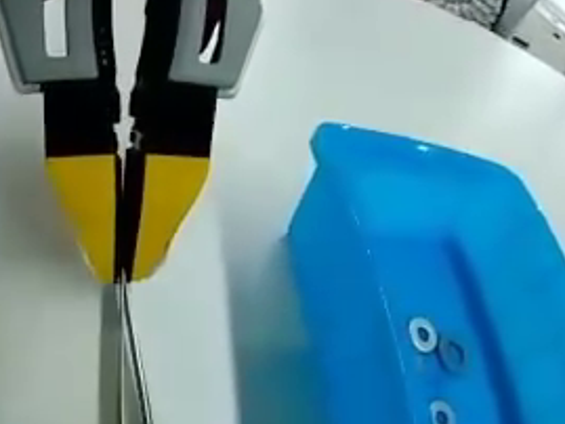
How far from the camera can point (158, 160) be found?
127 mm

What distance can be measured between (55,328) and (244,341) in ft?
0.215

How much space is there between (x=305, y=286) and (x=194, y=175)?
0.209ft

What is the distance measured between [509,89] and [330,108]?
0.366 m

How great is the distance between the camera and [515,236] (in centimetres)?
19.9

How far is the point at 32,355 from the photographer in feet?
0.387

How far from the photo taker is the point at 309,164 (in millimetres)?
236

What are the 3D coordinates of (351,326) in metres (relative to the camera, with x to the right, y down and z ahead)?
(0.022, 0.034, 0.133)

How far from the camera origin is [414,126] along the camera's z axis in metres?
0.316

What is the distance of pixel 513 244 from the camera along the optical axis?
7.82 inches

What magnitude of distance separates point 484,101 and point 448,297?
30.5cm

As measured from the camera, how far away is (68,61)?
106 mm

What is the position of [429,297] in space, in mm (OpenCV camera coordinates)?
(70, 37, 197)

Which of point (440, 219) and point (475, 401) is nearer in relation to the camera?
point (475, 401)

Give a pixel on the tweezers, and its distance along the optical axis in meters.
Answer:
(124,359), 0.130 meters

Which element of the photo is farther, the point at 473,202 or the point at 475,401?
the point at 473,202

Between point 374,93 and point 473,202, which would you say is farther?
point 374,93

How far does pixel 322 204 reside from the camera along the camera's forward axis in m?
0.158
